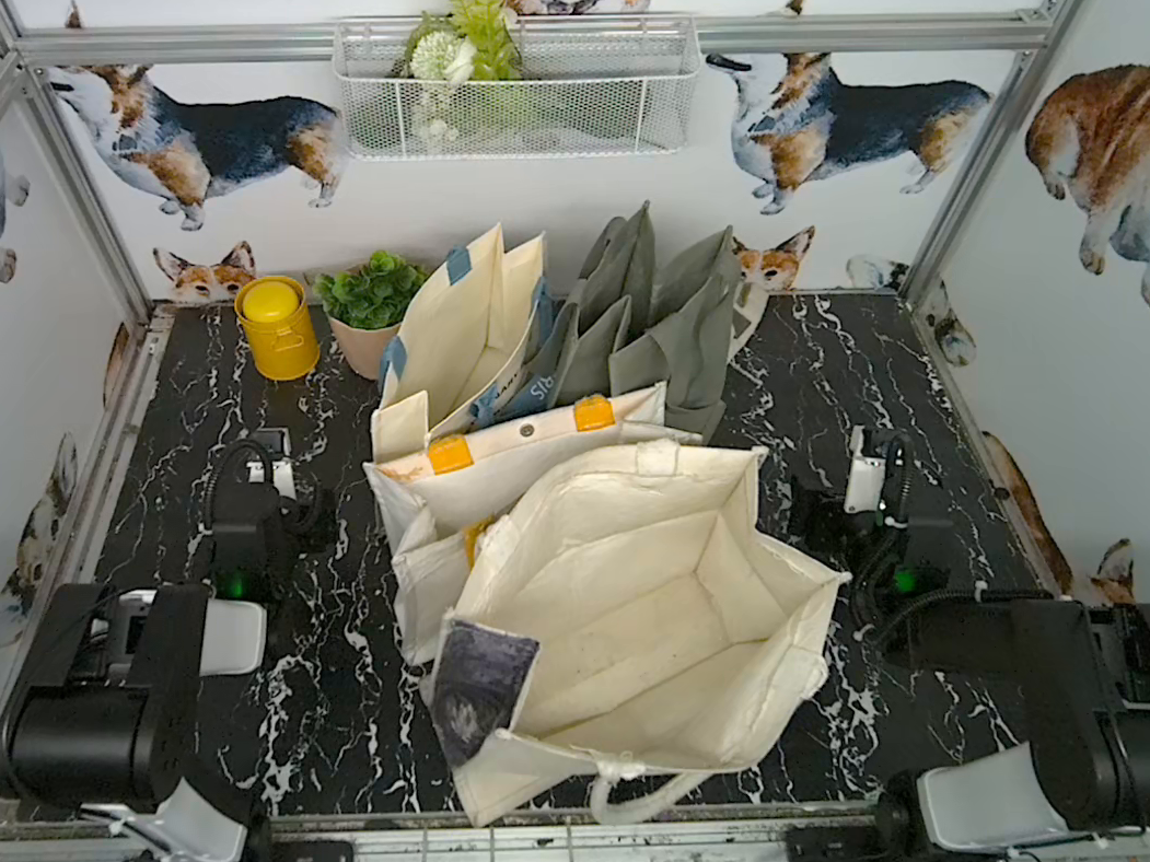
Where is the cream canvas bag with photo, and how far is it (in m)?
(638, 626), 0.910 m
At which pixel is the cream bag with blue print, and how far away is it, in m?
(476, 328), 1.094 m
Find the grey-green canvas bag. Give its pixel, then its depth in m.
(676, 318), 0.821 m
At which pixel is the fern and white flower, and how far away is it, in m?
(481, 42), 0.836 m
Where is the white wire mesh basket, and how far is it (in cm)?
(436, 88), 85.6 cm
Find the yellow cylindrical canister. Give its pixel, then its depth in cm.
(274, 310), 107.0 cm
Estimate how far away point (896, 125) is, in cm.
107.0
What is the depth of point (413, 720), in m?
0.851
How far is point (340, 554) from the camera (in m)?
0.978
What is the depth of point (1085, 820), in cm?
45.2
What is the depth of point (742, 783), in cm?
81.1
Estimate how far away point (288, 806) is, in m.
0.799
